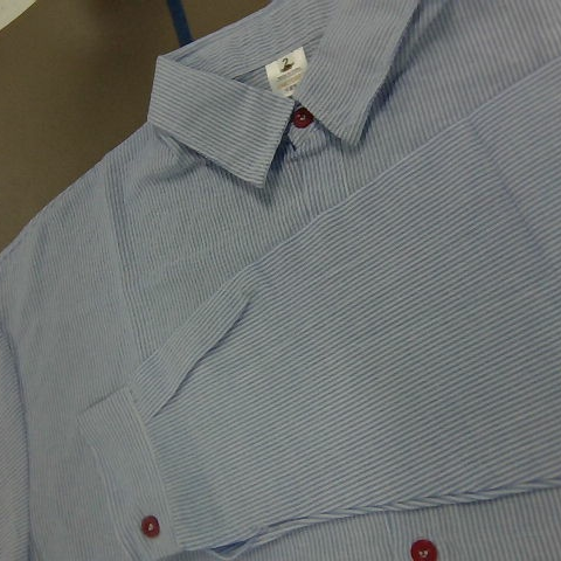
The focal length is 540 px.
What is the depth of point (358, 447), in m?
0.283
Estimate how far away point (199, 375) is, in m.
0.325
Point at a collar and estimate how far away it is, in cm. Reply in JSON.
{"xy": [233, 122], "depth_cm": 33.0}
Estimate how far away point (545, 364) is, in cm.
25.1
